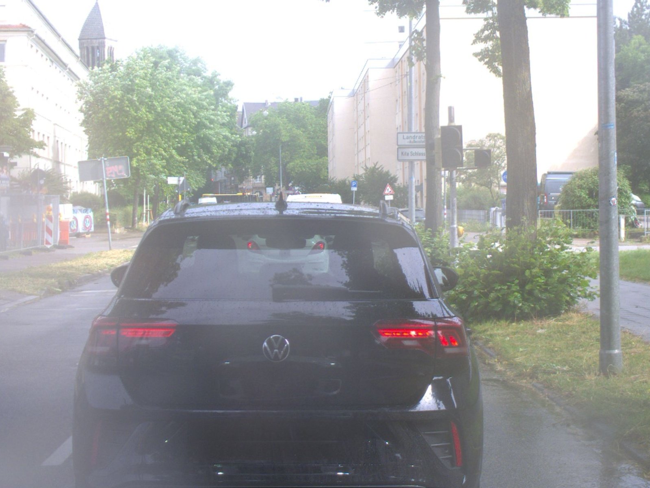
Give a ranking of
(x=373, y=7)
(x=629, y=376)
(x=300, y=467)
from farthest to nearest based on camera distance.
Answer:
(x=373, y=7) > (x=629, y=376) > (x=300, y=467)

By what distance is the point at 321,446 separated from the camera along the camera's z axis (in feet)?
17.7

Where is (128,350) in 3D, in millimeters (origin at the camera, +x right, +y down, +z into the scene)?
(-777, 418, 5509)

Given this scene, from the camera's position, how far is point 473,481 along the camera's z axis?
559 centimetres

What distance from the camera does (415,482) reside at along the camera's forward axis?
213 inches

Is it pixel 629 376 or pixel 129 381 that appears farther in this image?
pixel 629 376

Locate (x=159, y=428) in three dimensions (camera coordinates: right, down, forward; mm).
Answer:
(-644, 709, 5400)

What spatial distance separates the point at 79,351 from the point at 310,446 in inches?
39.5

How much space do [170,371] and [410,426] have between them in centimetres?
97

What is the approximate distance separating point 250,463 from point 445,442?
778 millimetres

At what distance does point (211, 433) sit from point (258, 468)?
26cm

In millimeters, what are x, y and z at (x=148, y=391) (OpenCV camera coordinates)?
(-694, 577, 5488)

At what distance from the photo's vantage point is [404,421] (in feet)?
18.0

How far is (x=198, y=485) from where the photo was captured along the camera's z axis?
5.35 metres

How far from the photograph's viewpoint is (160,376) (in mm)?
5511

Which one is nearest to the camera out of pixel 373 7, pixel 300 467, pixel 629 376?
pixel 300 467

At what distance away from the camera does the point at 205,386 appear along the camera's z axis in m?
5.45

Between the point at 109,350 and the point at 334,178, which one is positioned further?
the point at 334,178

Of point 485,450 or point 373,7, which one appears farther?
point 373,7

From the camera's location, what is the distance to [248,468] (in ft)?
17.6

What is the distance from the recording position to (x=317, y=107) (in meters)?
34.8

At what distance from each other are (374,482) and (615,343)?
9.46 metres

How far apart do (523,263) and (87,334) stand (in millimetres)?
12321
